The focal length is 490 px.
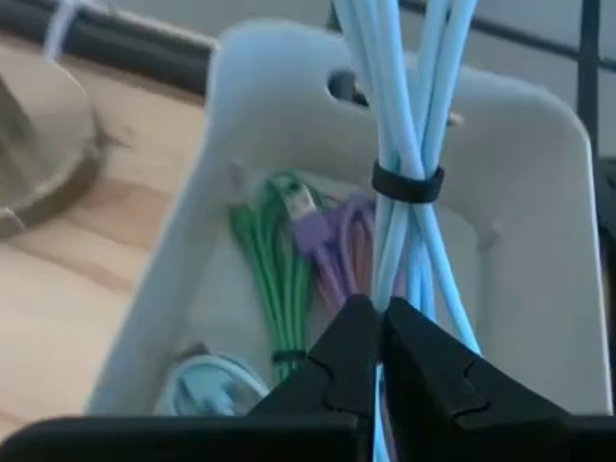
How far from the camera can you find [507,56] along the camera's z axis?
64.22 inches

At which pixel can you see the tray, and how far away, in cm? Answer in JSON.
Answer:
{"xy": [533, 186], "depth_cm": 19.1}

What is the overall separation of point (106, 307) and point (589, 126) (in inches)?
65.65

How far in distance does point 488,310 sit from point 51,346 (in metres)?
0.182

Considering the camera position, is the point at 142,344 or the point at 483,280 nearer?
the point at 142,344

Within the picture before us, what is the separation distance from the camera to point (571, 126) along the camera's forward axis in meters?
0.174

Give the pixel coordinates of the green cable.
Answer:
[278, 262]

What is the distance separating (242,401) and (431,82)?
5.05 inches

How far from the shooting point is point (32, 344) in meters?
0.197

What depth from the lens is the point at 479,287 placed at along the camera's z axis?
22.1 cm

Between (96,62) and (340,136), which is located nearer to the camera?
(340,136)

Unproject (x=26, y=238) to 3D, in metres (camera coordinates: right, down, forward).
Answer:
(-0.124, 0.003, 0.219)

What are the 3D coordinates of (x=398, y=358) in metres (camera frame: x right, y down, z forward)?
(0.015, 0.022, 0.082)

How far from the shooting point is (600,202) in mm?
230

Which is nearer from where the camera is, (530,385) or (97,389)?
(97,389)

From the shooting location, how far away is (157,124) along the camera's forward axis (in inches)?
10.09

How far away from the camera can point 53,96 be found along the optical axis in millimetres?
237

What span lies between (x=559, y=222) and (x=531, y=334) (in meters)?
0.041

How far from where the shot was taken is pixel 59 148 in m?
0.222
